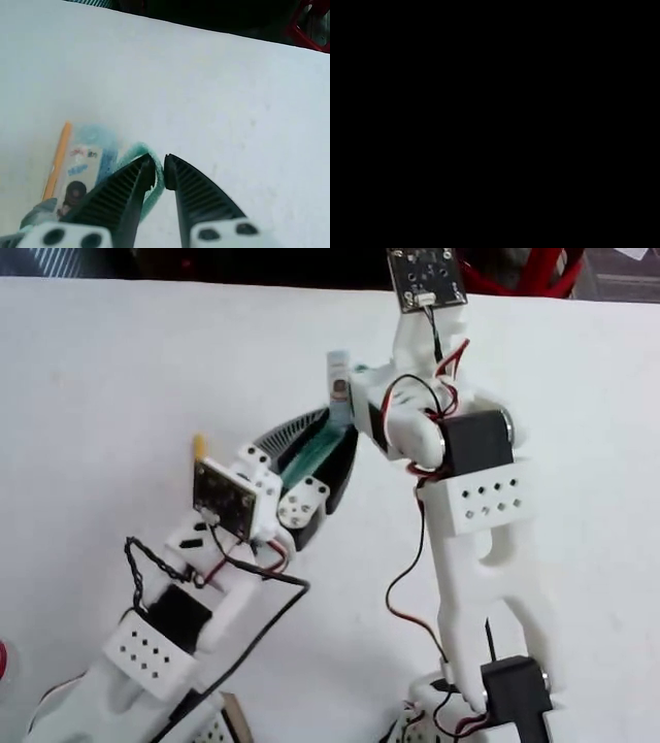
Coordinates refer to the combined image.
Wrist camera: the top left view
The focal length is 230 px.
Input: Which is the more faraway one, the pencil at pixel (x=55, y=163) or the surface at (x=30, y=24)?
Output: The surface at (x=30, y=24), it's more distant.
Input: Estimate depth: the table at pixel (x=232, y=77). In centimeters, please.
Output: Maybe 37.7 cm.
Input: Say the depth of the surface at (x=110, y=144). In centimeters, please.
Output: Its depth is about 34.7 cm.
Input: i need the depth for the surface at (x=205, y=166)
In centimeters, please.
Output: Somewhere near 32.9 cm.
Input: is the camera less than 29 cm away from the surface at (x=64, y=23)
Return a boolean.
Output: false
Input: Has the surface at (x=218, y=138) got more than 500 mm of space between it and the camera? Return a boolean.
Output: false
